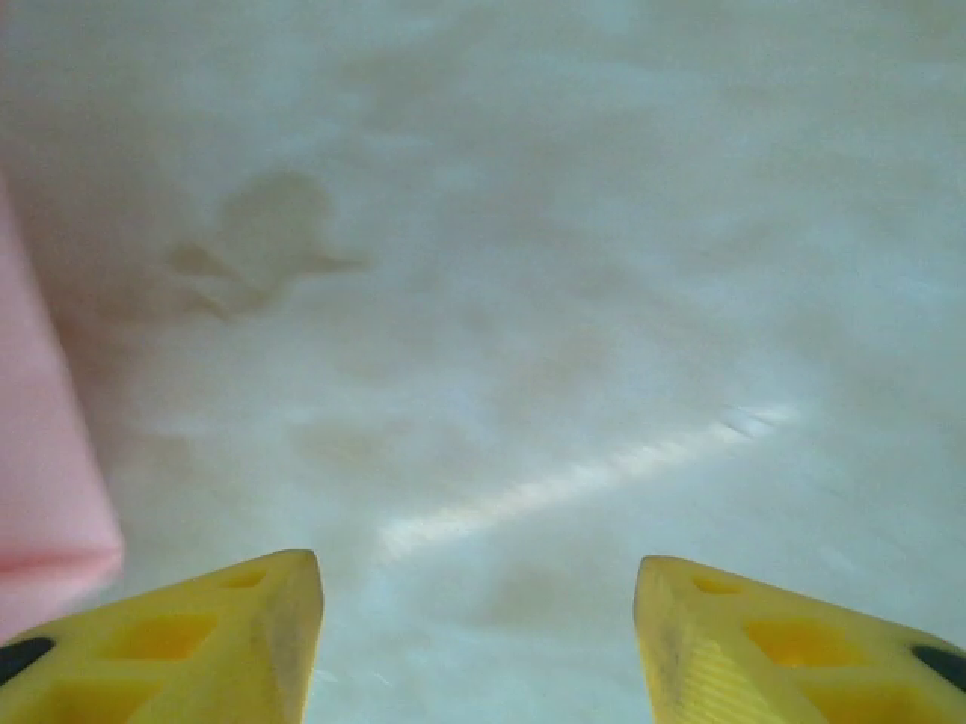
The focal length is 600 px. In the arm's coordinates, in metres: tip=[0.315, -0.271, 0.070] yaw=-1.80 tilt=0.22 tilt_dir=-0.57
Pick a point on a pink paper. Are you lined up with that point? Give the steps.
Pink paper: pixel (62, 546)
Where the gripper would land: (460, 443)
Error right in the image ~ -0.104 m
Error up in the image ~ -0.027 m
Image right, in the arm's axes = (cos(yaw), sin(yaw)) = (cos(-1.80), sin(-1.80)) = (-0.227, -0.974)
Image up, in the arm's axes = (-sin(yaw), cos(yaw)) = (0.974, -0.227)
Move = error right * image right + error up * image up = -0.104 * (-0.227, -0.974) + (-0.027) * (0.974, -0.227) = (-0.003, 0.107) m
New position = tip + move = (0.315, -0.271) + (-0.003, 0.107) = (0.312, -0.164) m
Distance to move = sqrt((-0.003)**2 + 0.107**2) = 0.107 m
Lined up (within 0.02 m)? 0.107 >= 0.02, so no
